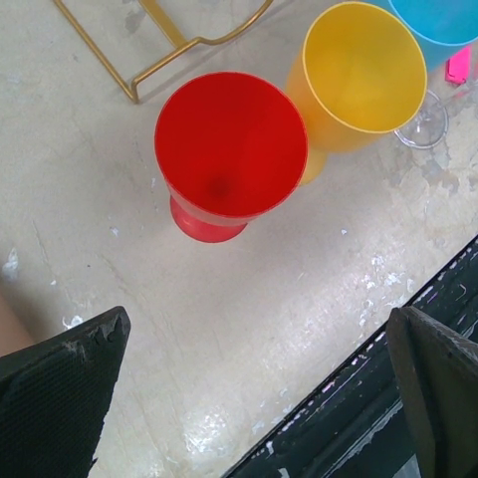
If the gripper needs to retreat from the blue cup seen at [445, 24], does it go left or right from the camera's viewpoint? Return JSON.
=> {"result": "left"}
Does the blue cup seen at [445, 24] appear somewhere other than right of the photo's centre? Return JSON.
=> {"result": "no"}
Sweeping upward from the bottom border of the picture, would the red cup seen at [231, 131] be reached before the blue cup seen at [445, 24]? Return JSON.
=> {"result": "yes"}
